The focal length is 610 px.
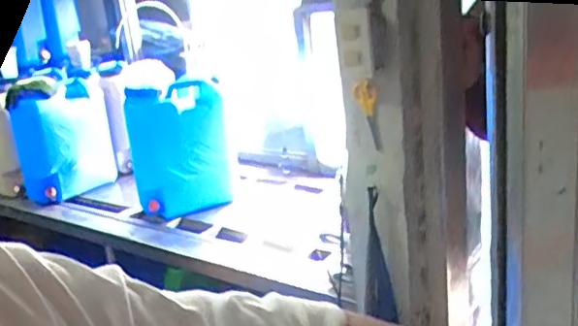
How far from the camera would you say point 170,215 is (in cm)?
191.9

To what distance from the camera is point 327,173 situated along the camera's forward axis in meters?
2.02

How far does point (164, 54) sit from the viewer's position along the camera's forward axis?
2.59 metres

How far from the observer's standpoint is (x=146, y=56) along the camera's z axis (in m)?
2.66

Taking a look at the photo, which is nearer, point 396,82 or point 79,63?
point 396,82

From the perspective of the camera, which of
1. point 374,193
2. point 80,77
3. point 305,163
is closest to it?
point 374,193

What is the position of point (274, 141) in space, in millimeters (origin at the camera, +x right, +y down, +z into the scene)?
(-51, -80, 2224)

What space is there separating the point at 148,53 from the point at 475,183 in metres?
1.68

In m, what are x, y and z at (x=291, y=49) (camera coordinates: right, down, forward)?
(0.008, -0.376, 2.023)

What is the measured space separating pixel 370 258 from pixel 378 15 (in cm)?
52.3

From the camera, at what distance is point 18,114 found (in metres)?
2.05

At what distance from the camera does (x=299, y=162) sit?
214.0 cm

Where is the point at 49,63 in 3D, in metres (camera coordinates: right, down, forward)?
(-0.982, -0.408, 2.494)

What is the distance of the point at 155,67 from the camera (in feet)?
8.45

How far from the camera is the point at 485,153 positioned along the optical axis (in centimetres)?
148.0

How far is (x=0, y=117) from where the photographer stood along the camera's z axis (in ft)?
6.95

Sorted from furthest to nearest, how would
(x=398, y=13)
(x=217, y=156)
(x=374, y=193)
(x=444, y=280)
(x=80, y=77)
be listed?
(x=80, y=77), (x=217, y=156), (x=444, y=280), (x=374, y=193), (x=398, y=13)

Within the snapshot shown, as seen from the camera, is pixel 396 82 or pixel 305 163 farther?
pixel 305 163

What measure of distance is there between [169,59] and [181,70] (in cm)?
10.8

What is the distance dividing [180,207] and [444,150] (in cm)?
99.0

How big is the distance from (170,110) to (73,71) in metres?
0.81

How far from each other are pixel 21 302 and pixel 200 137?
1.72 metres

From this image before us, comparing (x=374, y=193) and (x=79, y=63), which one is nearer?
(x=374, y=193)
